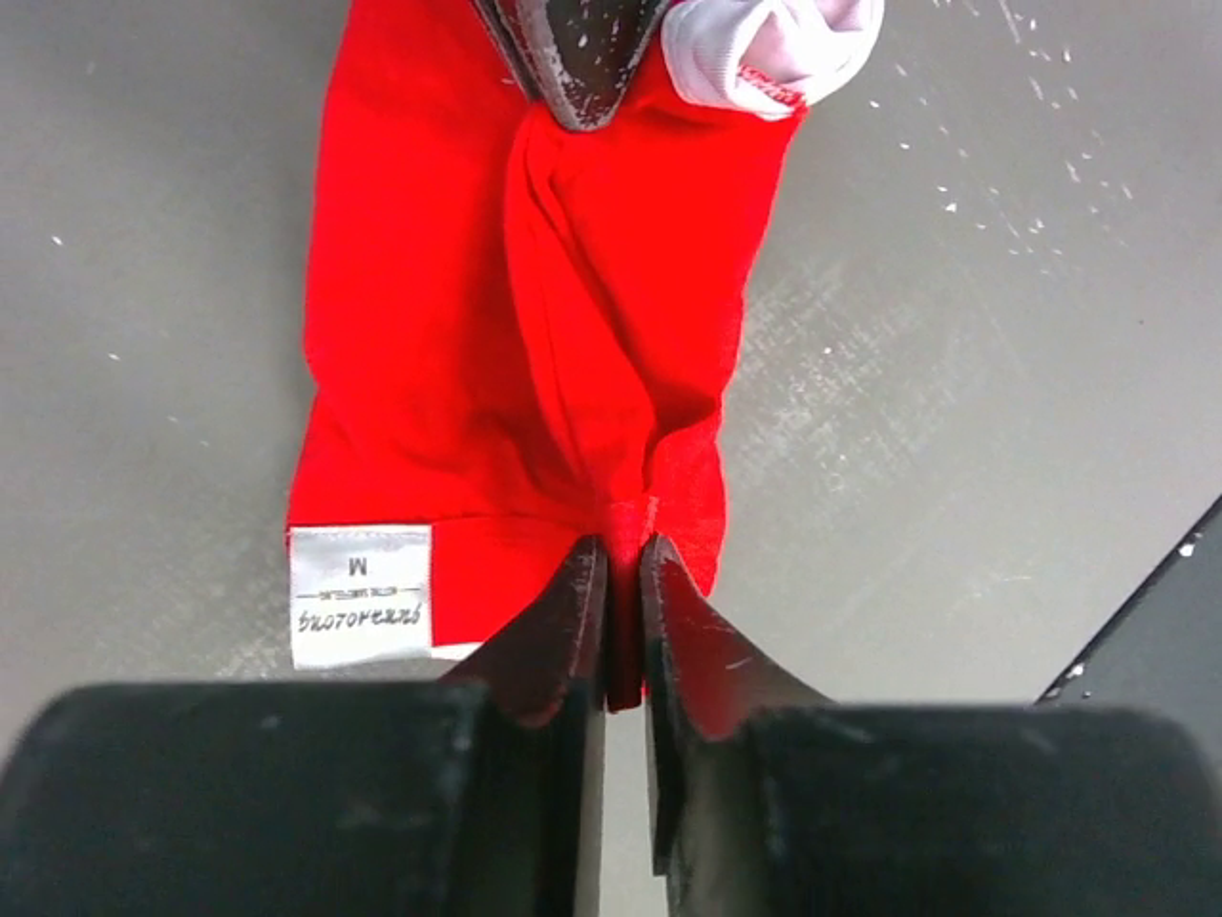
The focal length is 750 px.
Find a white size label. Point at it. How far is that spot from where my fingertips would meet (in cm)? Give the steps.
Where the fingertips would meet: pixel (625, 556), depth ≈ 14.9 cm
White size label: pixel (358, 593), depth ≈ 17.6 cm
Ahead = object depth - fingertip depth = 17.6 - 14.9 = 2.7 cm
Right of the fingertips ≈ -6.3 cm
Down from the fingertips ≈ 1.2 cm
Total distance = √(ahead² + right² + down²) = √(2.7² + (-6.3)² + 1.2²) = 7.0 cm
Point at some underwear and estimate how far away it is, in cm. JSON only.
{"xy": [526, 287], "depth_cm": 15.2}
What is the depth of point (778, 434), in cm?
20.8
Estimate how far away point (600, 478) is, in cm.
13.9
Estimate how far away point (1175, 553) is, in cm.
23.9
